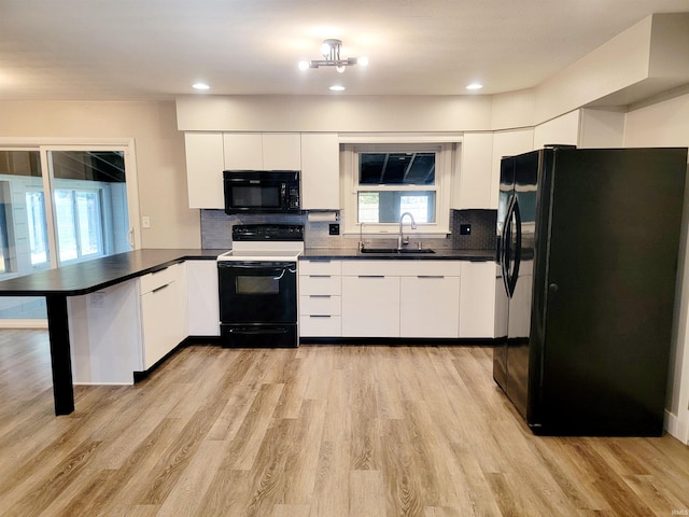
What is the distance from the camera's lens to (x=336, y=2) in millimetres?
2066

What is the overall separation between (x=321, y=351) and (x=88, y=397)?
6.05 feet

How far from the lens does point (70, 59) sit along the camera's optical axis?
2926 mm

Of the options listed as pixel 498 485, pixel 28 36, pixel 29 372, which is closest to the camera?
pixel 498 485

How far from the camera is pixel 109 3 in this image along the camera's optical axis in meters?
2.07

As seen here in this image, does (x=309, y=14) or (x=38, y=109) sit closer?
(x=309, y=14)

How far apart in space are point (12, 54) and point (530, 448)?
4159 millimetres

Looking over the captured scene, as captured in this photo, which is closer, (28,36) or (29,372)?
(28,36)

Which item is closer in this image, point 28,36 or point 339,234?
point 28,36

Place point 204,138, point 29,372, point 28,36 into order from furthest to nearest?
point 204,138
point 29,372
point 28,36

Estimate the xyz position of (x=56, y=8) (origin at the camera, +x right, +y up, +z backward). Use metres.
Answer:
(-1.48, 1.29, -2.12)

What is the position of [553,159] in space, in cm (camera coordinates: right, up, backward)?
(115, 54, -226)

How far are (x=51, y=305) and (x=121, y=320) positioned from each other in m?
0.51

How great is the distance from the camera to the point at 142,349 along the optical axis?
315 centimetres

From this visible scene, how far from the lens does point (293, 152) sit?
13.2 ft

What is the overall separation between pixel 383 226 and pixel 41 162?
3.62 m

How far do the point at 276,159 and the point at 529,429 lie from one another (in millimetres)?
3074

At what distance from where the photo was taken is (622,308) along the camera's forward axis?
237 cm

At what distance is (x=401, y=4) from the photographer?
6.82ft

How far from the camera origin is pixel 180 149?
4.27 m

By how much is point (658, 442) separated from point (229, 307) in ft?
10.9

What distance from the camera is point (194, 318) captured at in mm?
3963

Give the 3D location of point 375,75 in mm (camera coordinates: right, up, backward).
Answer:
(244, 1449, -3281)
